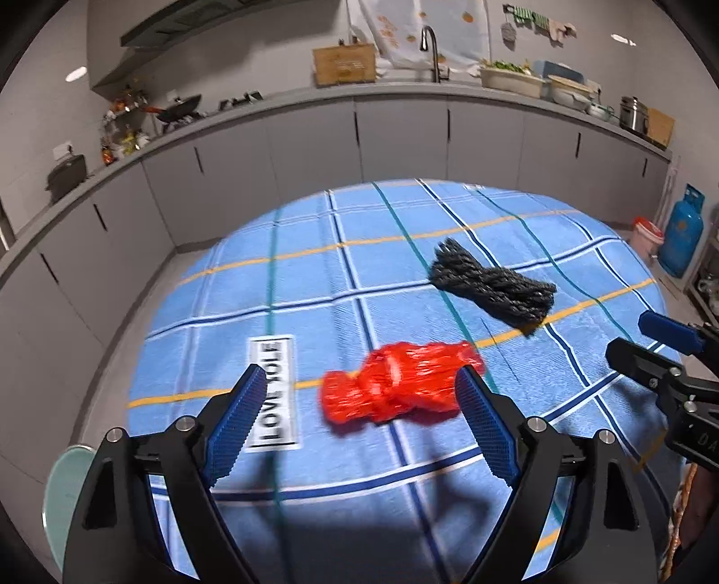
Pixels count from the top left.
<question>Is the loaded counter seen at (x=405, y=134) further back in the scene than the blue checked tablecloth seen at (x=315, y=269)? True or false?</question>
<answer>True</answer>
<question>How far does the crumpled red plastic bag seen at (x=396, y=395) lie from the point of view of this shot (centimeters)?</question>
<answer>About 15.0 cm</answer>
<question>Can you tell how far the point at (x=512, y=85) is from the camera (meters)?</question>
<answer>About 0.960 m</answer>
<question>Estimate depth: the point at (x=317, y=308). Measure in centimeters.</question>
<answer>About 24.2 cm</answer>
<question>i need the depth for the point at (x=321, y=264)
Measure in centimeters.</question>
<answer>About 28.6 cm</answer>
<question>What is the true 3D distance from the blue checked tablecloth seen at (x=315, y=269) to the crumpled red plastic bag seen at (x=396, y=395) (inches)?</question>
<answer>About 6.6 in</answer>
